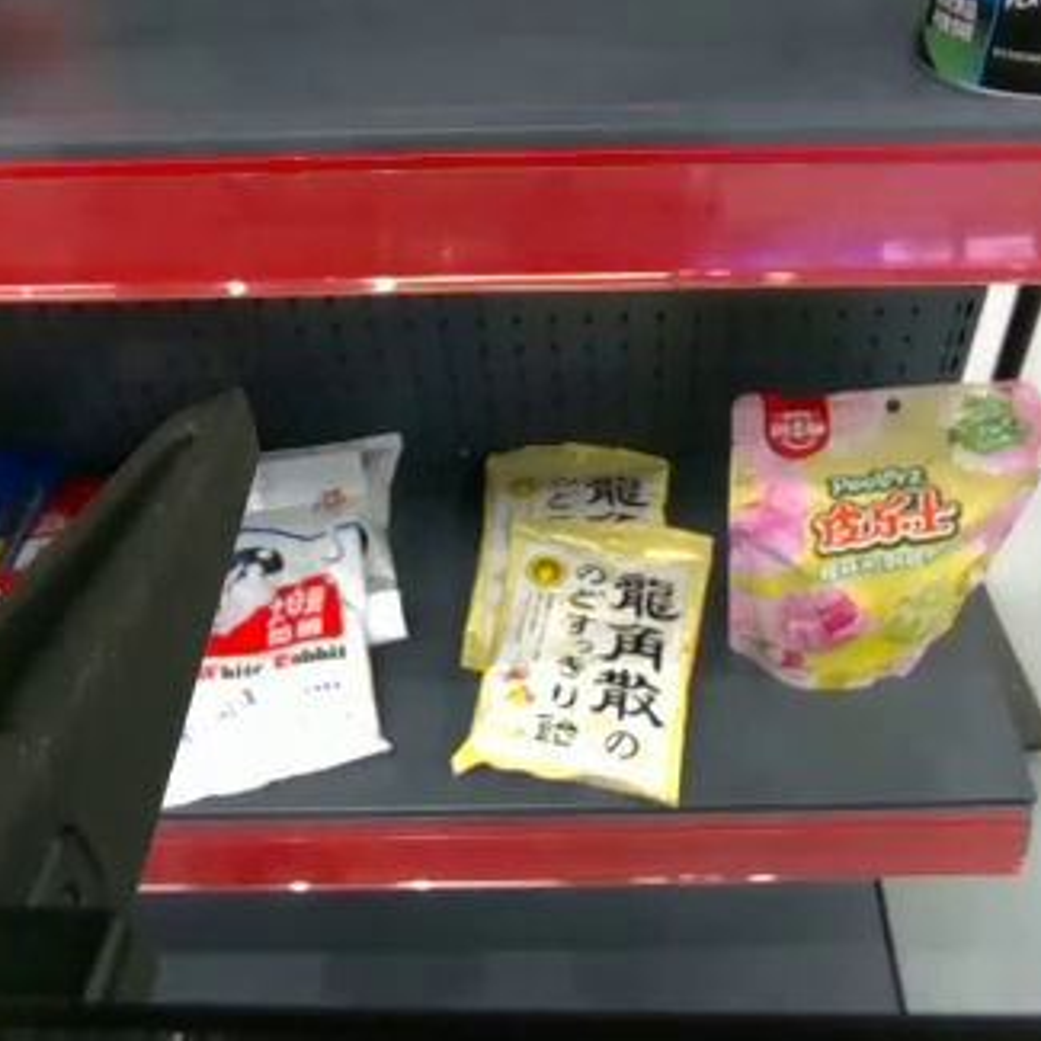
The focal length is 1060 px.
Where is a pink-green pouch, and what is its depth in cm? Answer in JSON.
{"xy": [882, 530], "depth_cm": 58.5}
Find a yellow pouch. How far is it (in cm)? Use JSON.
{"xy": [590, 658], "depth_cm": 65.1}
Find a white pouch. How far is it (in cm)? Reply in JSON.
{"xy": [280, 642], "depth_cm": 64.9}
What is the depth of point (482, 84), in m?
0.330
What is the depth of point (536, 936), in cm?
95.9
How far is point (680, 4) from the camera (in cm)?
37.5
